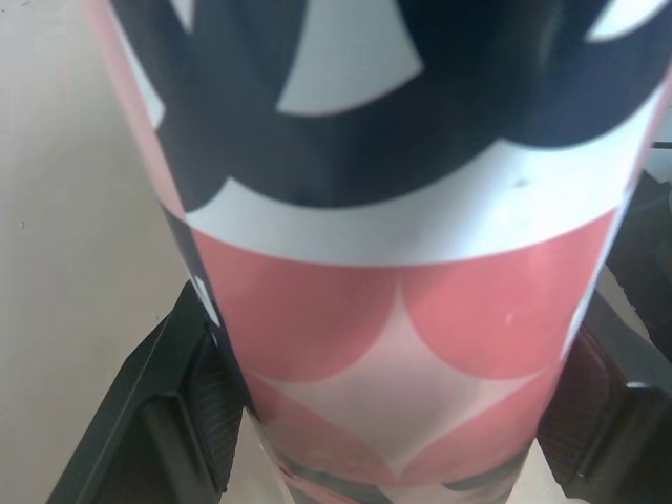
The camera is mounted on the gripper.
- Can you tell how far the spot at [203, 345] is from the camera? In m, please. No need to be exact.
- 0.06 m
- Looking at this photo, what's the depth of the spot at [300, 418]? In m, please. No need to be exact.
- 0.06 m
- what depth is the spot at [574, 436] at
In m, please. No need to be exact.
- 0.06 m
